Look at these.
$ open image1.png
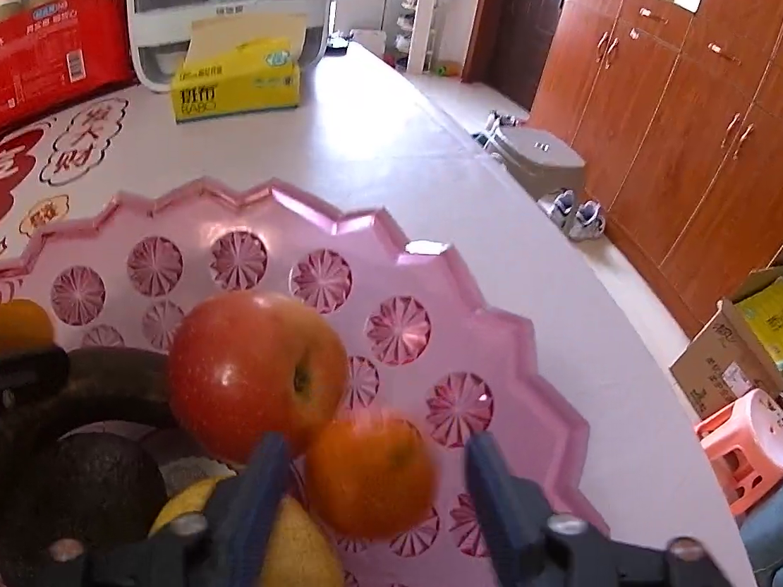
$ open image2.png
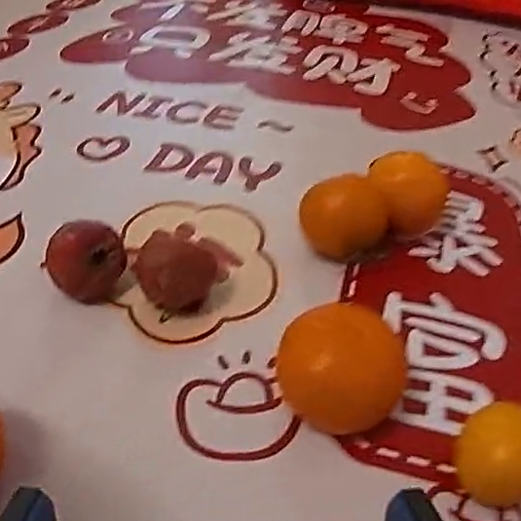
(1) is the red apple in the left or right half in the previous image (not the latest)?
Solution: left
